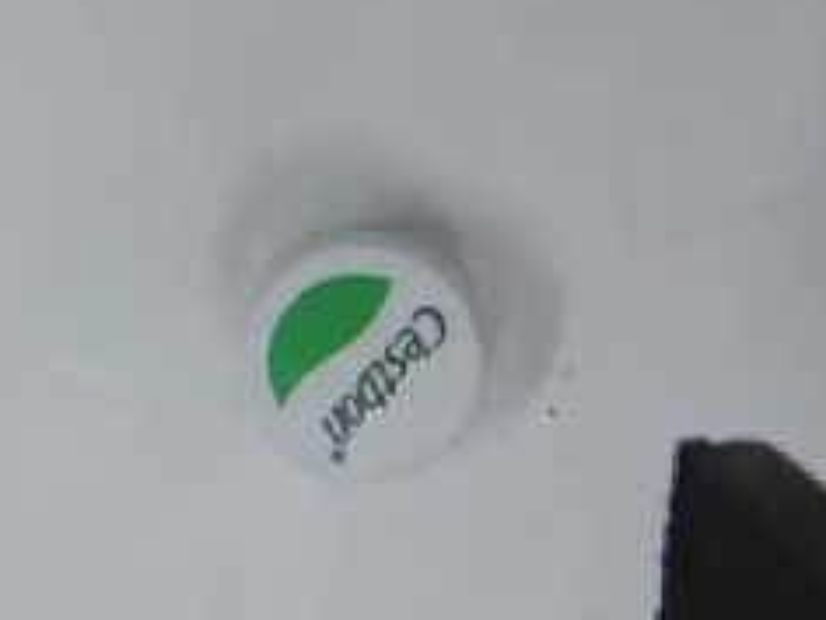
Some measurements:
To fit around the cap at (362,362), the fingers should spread 2.6 cm.
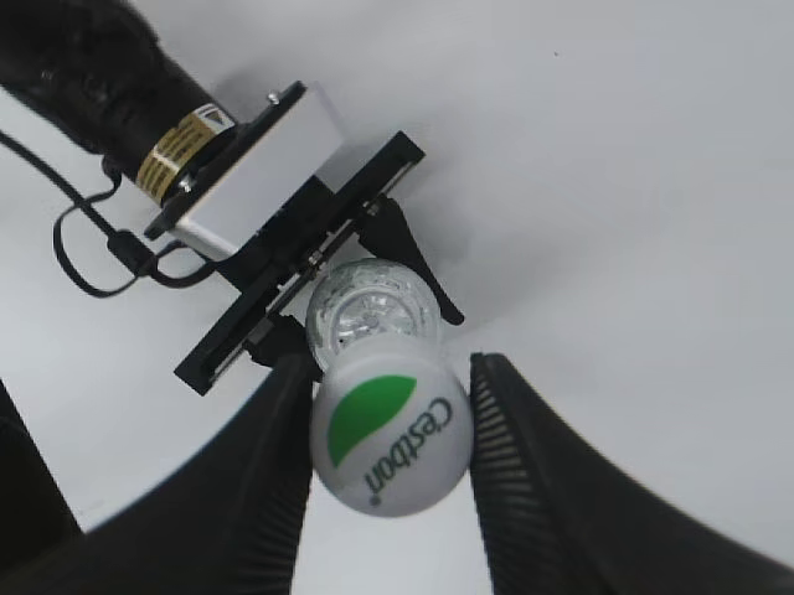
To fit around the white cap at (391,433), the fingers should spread 2.9 cm.
